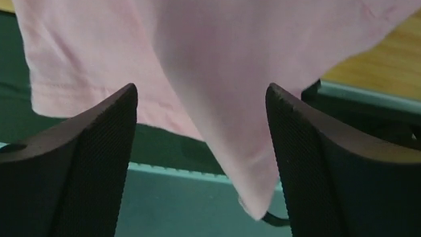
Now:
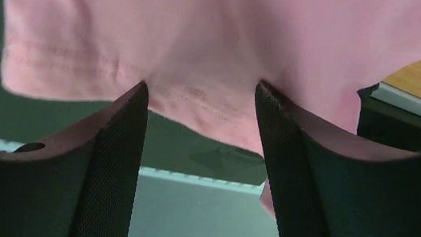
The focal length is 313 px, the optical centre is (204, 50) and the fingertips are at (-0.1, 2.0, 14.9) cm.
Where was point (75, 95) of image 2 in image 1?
[77, 113]
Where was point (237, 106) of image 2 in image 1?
[197, 111]
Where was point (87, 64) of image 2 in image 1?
[82, 92]
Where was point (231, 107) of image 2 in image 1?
[193, 112]
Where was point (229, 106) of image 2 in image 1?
[191, 112]
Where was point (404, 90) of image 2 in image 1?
[352, 85]
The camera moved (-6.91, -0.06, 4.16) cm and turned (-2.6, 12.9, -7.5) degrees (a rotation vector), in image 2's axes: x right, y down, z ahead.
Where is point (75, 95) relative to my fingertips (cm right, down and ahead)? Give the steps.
In image 1: (77, 113)
Lens distortion: small
Corrected for the turn = (77, 113) rotated by (2.6, -12.9, 7.5) degrees = (-21, 82)
Shift in x = -21 - 75 = -96 px
Pixels from centre = -21 - 204 = -225 px
Depth = (focal length * move right - pixels from centre * move ahead) / shift = (313 * (-6.91) - (-225) * 4.16) / (-96) = (-2162.83 - (-936)) / (-96) = -1226.83 / (-96) = 12.8 cm
Right of the camera = (x - centre x) * depth / focal length = (75 - 204) * 12.8 / 313 = -5.3 cm
Down from the camera = (y - centre y) * depth / focal length = (95 - 50) * 12.8 / 313 = 1.8 cm
Offset = (right, down, depth) - fingertips = (-5.3, 1.8, 12.8) - (-0.1, 2.0, 14.9) = (-5.2, -0.2, -2.1) cm
Between the fingers? no
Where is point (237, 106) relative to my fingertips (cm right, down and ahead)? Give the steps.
In image 1: (197, 111)
Lens distortion: small
Corrected for the turn = (197, 111) rotated by (2.6, -12.9, 7.5) degrees = (118, 92)
Shift in x = 118 - 237 = -119 px
Pixels from centre = 118 - 204 = -86 px
Depth = (focal length * move right - pixels from centre * move ahead) / shift = (313 * (-6.91) - (-86) * 4.16) / (-119) = (-2162.83 - (-357.76)) / (-119) = -1805.07 / (-119) = 15.2 cm
Right of the camera = (x - centre x) * depth / focal length = (237 - 204) * 15.2 / 313 = 1.6 cm
Down from the camera = (y - centre y) * depth / focal length = (106 - 50) * 15.2 / 313 = 2.7 cm
Offset = (right, down, depth) - fingertips = (1.6, 2.7, 15.2) - (-0.1, 2.0, 14.9) = (1.7, 0.7, 0.3) cm
Between the fingers? yes
